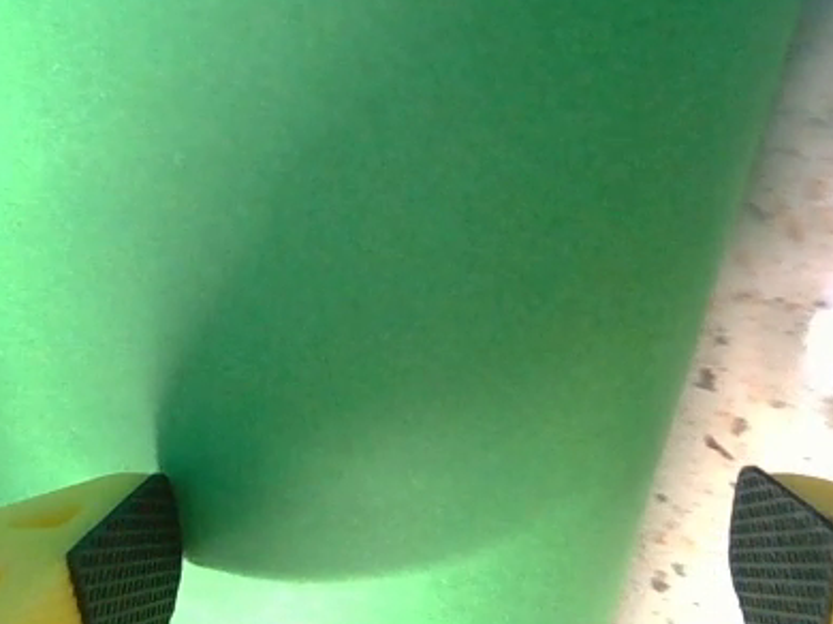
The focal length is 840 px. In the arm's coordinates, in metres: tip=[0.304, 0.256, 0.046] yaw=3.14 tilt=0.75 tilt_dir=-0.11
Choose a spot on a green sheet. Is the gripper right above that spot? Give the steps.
Green sheet: at (315, 39)
Where the gripper would land: (456, 513)
Offset right in the image: about -0.009 m
Offset up in the image: about 0.053 m
Image right, in the arm's axes = (cos(yaw), sin(yaw)) = (cos(3.14), sin(3.14)) = (-1.000, 0.002)
Image up, in the arm's axes = (-sin(yaw), cos(yaw)) = (-0.002, -1.000)
Move = offset right * image right + offset up * image up = -0.009 * (-1.000, 0.002) + 0.053 * (-0.002, -1.000) = (0.009, -0.053) m
Target = tip + move = (0.304, 0.256) + (0.009, -0.053) = (0.313, 0.203) m
Distance to move = sqrt(0.009^2 + (-0.053)^2) = 0.054 m
Lined up (within 0.02 m)? 0.054 >= 0.02, so no
